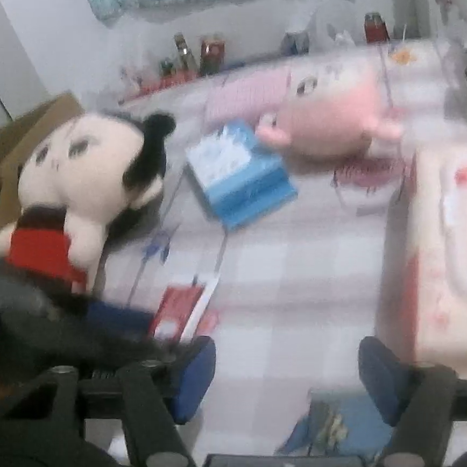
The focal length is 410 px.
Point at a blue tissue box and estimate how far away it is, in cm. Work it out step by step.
Location: (242, 180)
Endpoints: (202, 191), (277, 154)
Apparent span = √((277 − 202)² + (191 − 154)²) = 84 px
True span ≈ 7.3 cm
Depth = focal length × true span ÷ apparent span = 410 × 7.3 ÷ 84 = 35.6 cm
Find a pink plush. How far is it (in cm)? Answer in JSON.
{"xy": [332, 110], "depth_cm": 31.5}
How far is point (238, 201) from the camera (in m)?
0.344
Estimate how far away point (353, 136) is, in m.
0.325
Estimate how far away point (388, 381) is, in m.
0.096
